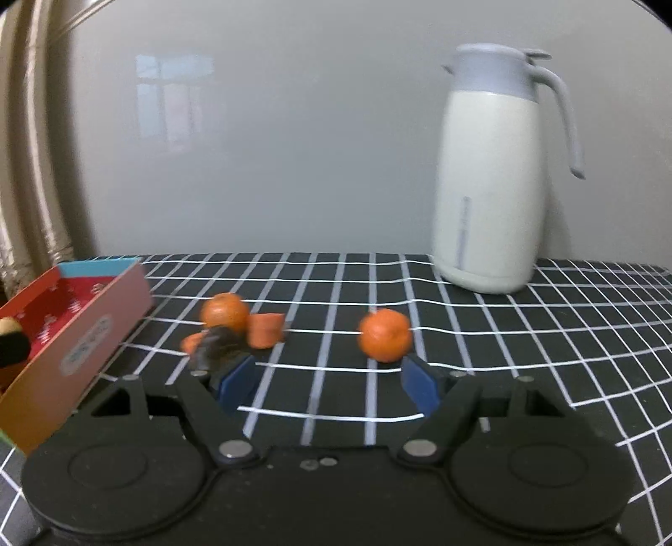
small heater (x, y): not found
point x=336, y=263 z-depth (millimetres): 391
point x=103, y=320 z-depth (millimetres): 227
